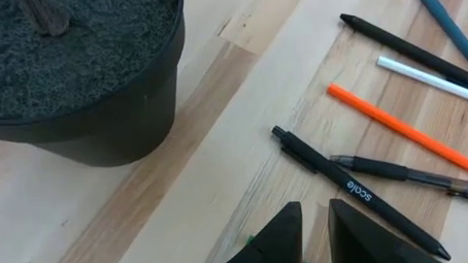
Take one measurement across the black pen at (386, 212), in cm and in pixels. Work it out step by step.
Real size ~ 14.6 cm
Edges: (272, 131), (450, 257)
Apparent size = sqrt((450 - 272)**2 + (257 - 131)**2) = 218 px
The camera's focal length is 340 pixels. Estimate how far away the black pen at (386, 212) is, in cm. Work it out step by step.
Depth = focal length * real size / apparent size = 340 * 14.6 / 218 = 22.8 cm
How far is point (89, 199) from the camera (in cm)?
20.9
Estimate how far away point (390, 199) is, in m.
0.23
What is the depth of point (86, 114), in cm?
12.8
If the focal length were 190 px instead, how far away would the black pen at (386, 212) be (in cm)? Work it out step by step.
Depth = focal length * real size / apparent size = 190 * 14.6 / 218 = 12.7 cm
